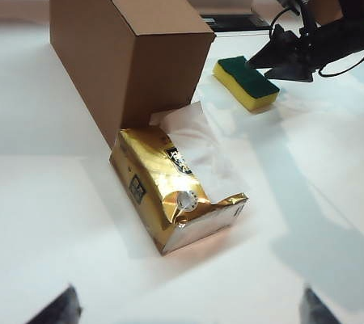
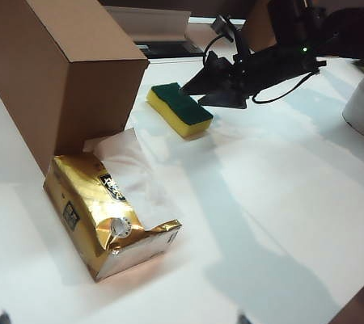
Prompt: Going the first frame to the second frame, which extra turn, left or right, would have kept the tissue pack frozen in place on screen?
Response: left

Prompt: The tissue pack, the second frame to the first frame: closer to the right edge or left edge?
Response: right edge

